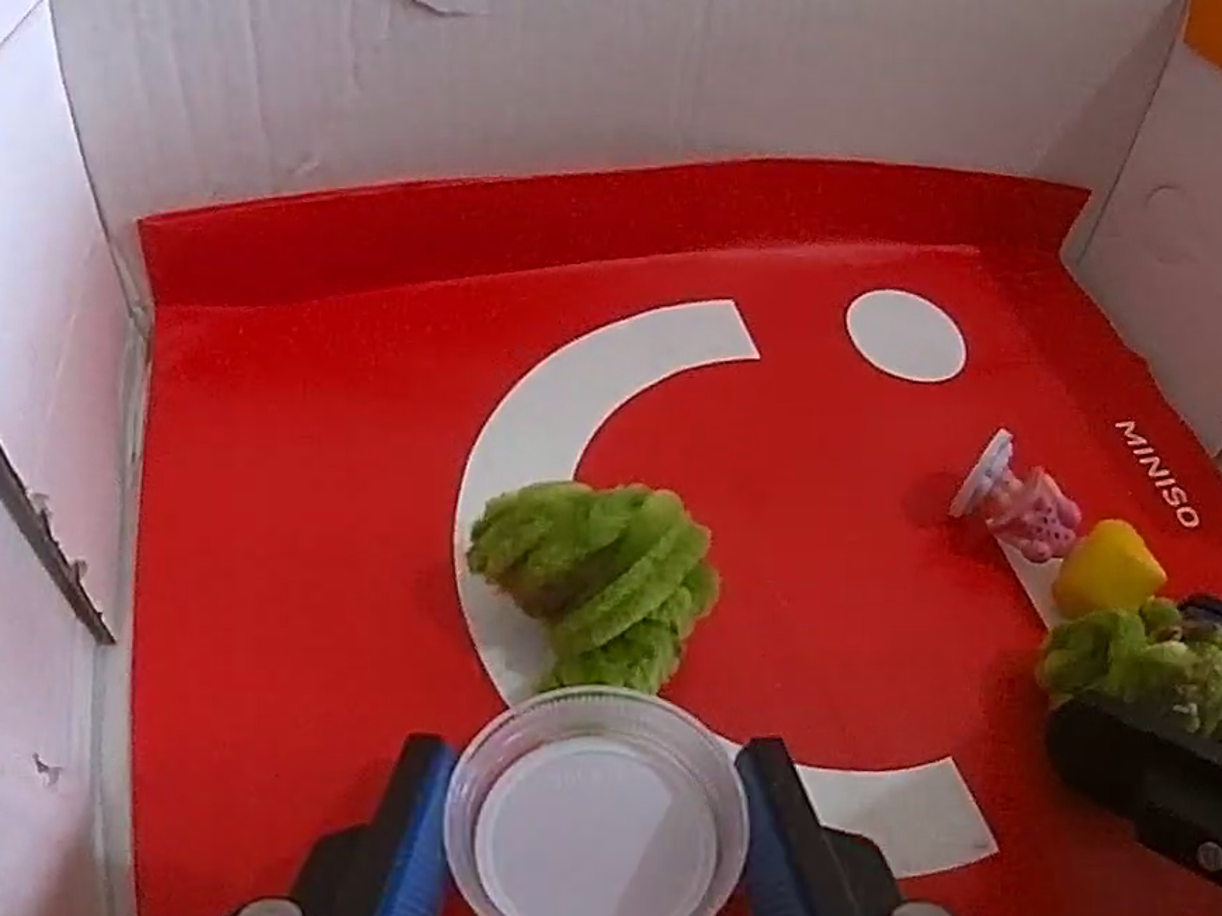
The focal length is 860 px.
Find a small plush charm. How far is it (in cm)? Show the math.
Pixel: (611, 566)
Edge pixels: (490, 582), (716, 591)
Span in the image = sqrt((716 - 490)**2 + (591 - 582)**2) = 226 px
Real span ~ 3.6 cm
Distance = focal length * real span / span in the image = 860 * 3.6 / 226 = 13.7 cm
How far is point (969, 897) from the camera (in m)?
0.122
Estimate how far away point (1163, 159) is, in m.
0.192
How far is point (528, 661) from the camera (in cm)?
14.1
